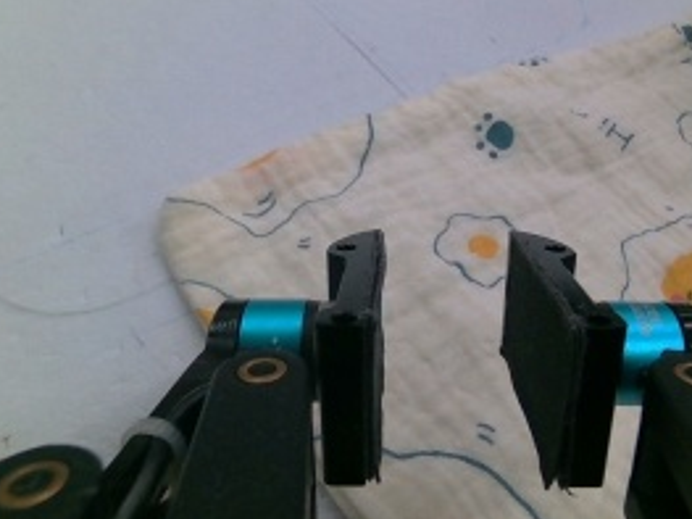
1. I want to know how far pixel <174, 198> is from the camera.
6.7 inches
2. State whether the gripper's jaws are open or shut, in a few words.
Open
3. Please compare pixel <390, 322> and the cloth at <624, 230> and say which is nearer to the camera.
pixel <390, 322>
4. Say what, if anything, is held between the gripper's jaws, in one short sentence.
The gripper isn't holding anything between its jaws.
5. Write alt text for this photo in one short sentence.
A black gripper with blue accents hovers over a cream patterned cloth on a pale surface.
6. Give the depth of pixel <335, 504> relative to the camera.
5.1 inches
